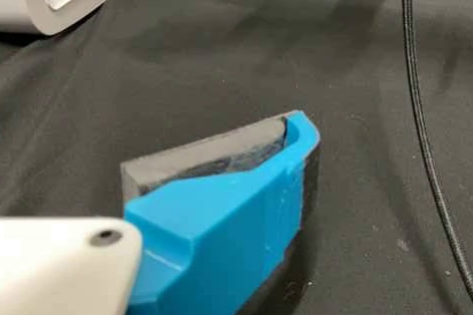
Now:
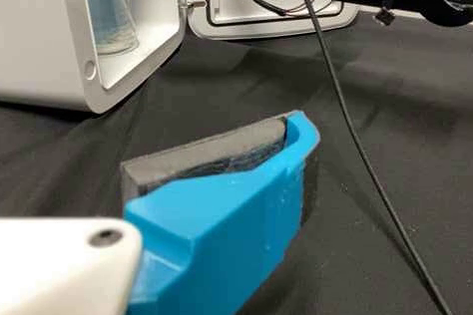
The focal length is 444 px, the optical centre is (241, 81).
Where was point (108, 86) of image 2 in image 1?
[56, 6]
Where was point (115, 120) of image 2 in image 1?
[68, 42]
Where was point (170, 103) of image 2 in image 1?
[125, 24]
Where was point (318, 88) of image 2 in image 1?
[280, 4]
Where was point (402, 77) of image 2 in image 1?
out of view
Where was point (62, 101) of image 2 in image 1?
[6, 22]
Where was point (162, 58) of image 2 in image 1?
out of view
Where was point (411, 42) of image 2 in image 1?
out of view
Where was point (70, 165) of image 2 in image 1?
[17, 84]
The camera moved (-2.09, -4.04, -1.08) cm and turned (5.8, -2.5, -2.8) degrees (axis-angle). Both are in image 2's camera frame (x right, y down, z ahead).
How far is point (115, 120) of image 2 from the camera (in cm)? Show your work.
Same point in image 1: (68, 42)
Lens distortion: small
With the camera's turn undone = (68, 42) rotated by (-5.8, 2.5, 2.8) degrees = (92, 80)
Disparity in y = 80 - 120 = -40 px
Pixels from centre = 80 - 81 = -1 px
Depth = (focal length * move down - pixels from centre * move ahead) / disparity = (444 * (-4.04) - (-1) * (-1.08)) / (-40) = (-1793.76 - 1.08) / (-40) = -1794.84 / (-40) = 44.9 cm
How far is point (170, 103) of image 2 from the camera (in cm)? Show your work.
Same point in image 1: (125, 24)
Lens distortion: small
With the camera's turn undone = (125, 24) rotated by (-5.8, 2.5, 2.8) degrees = (148, 65)
Disparity in y = 65 - 103 = -38 px
Pixels from centre = 65 - 81 = -16 px
Depth = (focal length * move down - pixels from centre * move ahead) / disparity = (444 * (-4.04) - (-16) * (-1.08)) / (-38) = (-1793.76 - 17.28) / (-38) = -1811.04 / (-38) = 47.7 cm
